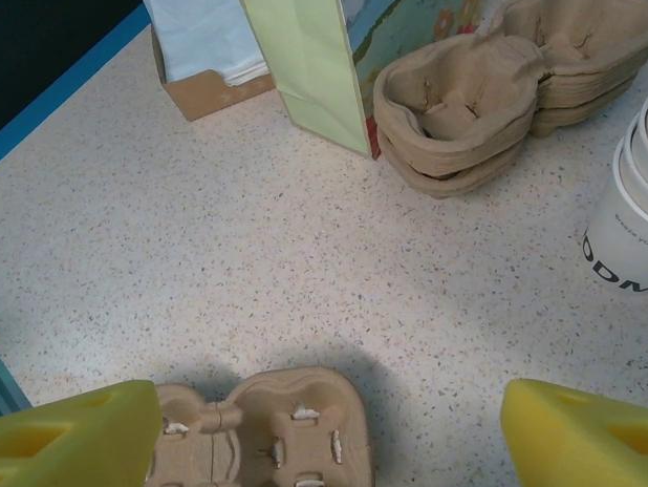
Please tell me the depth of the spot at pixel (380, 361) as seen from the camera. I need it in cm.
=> 32 centimetres
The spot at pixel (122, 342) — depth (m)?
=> 0.38 metres
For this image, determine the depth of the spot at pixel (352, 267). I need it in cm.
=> 36 centimetres
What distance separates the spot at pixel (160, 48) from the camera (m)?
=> 0.50 metres
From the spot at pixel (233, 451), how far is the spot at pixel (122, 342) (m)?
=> 0.17 metres
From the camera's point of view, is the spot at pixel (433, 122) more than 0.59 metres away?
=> No
